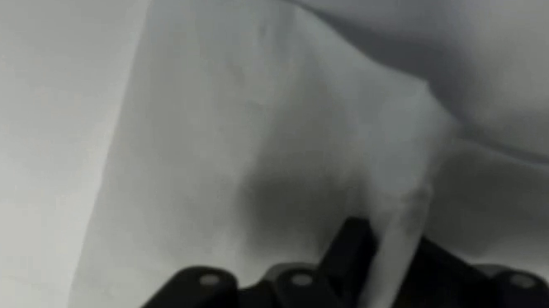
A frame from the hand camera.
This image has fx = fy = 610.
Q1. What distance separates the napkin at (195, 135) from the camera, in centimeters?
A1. The depth is 15.8 cm.

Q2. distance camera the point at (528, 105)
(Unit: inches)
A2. Roughly 6.1 in from the viewpoint.

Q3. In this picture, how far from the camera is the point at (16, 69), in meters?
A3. It's roughly 0.160 m from the lens.

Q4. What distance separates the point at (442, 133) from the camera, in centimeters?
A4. The camera is 15.1 cm from the point at (442, 133).

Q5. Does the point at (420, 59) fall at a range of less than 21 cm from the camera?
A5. Yes

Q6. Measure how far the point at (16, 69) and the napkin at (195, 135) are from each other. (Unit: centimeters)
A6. About 5.1 cm, straight-line.

